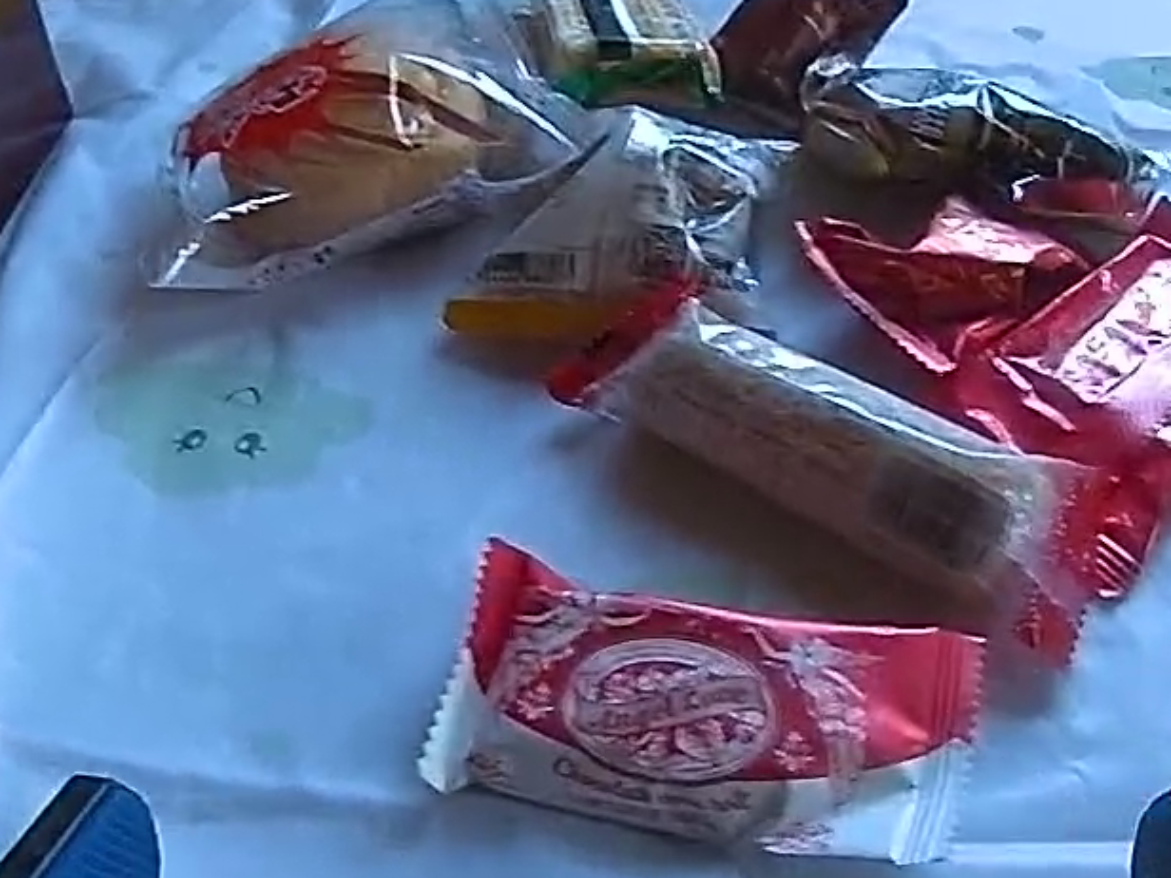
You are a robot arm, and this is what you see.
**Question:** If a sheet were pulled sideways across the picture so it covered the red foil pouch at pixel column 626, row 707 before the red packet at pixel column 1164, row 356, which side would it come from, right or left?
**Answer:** left

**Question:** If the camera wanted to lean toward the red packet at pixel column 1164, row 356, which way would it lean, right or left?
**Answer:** right

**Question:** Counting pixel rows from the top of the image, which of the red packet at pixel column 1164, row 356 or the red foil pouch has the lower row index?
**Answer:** the red packet

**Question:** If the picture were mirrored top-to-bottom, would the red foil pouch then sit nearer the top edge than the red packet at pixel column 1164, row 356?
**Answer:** yes

